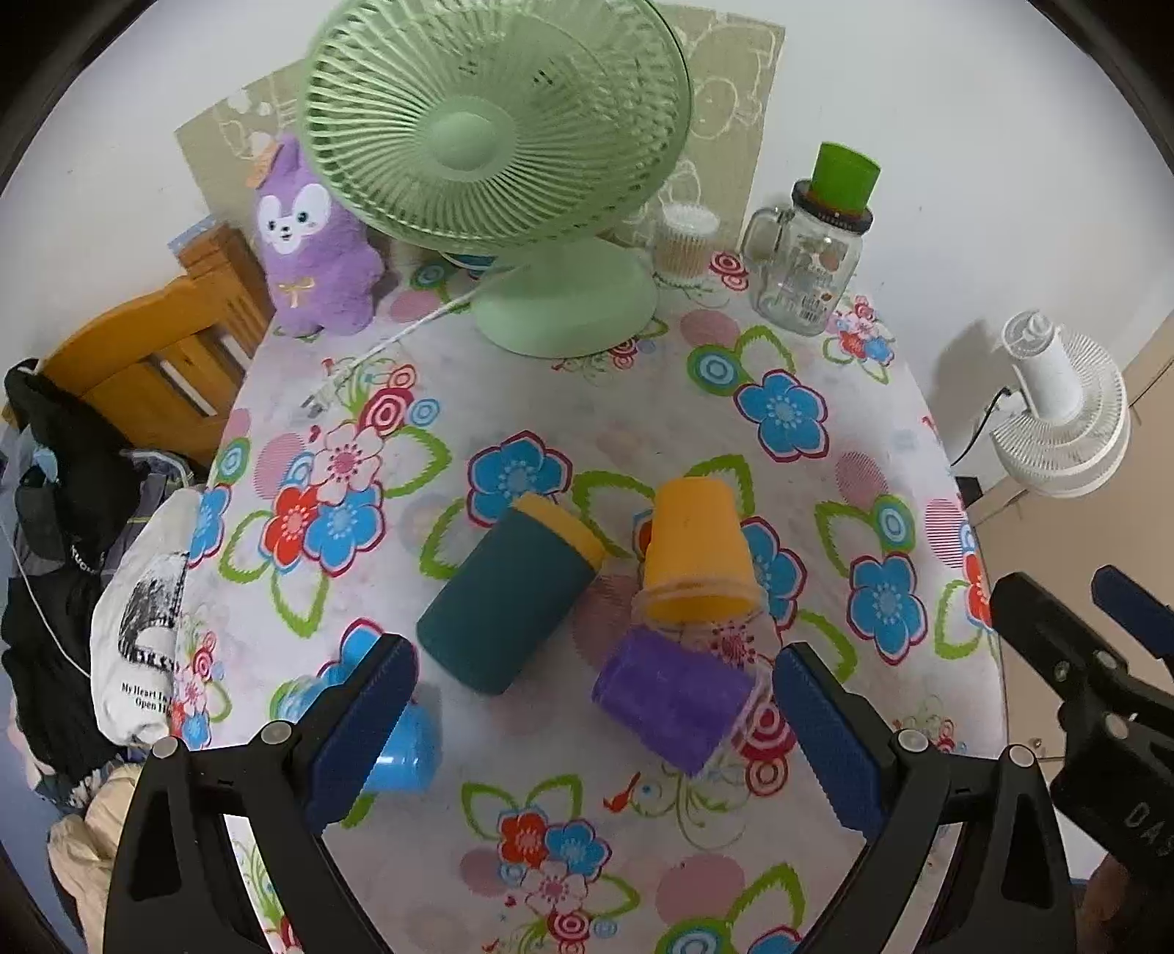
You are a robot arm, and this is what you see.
Operator: Would it be correct to say the green desk fan at pixel column 507, row 161 sits farther from the lens than the purple plush toy at pixel column 312, row 243? Return JSON.
Robot: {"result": "no"}
Operator: After trading the spots of the orange cup at pixel column 694, row 553 and the blue cup at pixel column 403, row 744, which way would the blue cup at pixel column 403, row 744 have moved in the picture, right or left? Return JSON.
Robot: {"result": "right"}
Operator: In a mirrored copy of the camera image, which side of the orange cup at pixel column 694, row 553 would the purple plush toy at pixel column 312, row 243 appear on: right or left? Return JSON.
Robot: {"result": "right"}
Operator: If the image were displayed upside down on a monitor, which of the orange cup at pixel column 694, row 553 or the green desk fan at pixel column 507, row 161 would a viewer see further down the screen? Return JSON.
Robot: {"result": "the green desk fan"}
Operator: If the image were flipped so that up becomes down, which side of the blue cup at pixel column 403, row 744 would the purple cup at pixel column 672, row 696 be on, left or right? Return JSON.
Robot: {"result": "right"}
Operator: If a sensor reports each object's distance from the lens in meters, which reading would be higher, the purple plush toy at pixel column 312, row 243 or the blue cup at pixel column 403, row 744? Return JSON.
Robot: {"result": "the purple plush toy"}
